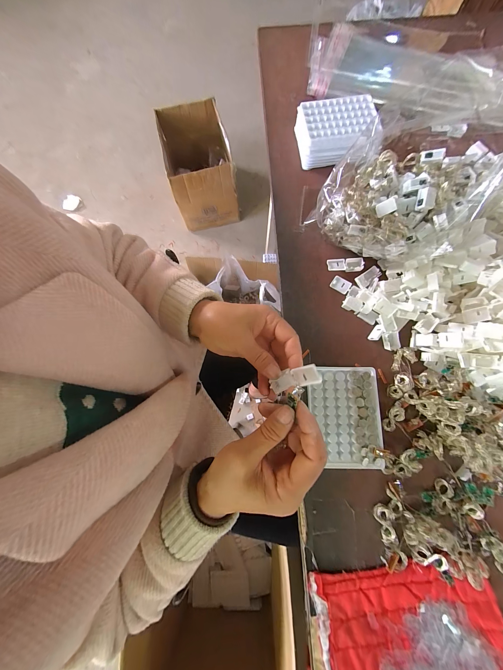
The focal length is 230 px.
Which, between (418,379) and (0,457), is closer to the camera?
(0,457)

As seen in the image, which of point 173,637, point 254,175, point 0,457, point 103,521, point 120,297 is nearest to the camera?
point 0,457

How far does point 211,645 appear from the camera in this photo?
2.257ft

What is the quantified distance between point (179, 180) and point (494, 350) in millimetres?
1095

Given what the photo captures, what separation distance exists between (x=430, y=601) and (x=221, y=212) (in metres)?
1.273

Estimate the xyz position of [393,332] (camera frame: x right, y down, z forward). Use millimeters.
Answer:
(207, -3, 341)

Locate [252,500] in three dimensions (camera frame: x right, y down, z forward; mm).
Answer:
(1, 132, 187)

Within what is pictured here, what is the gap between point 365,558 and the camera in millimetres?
300

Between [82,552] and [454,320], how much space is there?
476mm

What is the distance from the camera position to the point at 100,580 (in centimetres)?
16.1

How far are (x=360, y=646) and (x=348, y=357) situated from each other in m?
0.341

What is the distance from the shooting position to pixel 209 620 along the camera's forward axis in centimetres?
75.6

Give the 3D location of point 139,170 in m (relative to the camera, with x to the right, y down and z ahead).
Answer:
(-0.613, -0.902, 1.285)

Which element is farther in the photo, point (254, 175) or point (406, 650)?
point (254, 175)

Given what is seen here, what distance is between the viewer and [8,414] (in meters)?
0.151

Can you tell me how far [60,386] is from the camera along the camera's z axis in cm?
19.3

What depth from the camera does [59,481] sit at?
0.146 meters

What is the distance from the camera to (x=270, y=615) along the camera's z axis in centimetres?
75.3

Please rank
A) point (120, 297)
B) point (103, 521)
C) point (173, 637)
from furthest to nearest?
1. point (173, 637)
2. point (120, 297)
3. point (103, 521)

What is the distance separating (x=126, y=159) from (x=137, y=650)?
6.675ft

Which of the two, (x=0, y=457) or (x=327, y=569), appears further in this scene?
(x=327, y=569)

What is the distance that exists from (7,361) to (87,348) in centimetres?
5.0

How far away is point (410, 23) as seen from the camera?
0.478 m
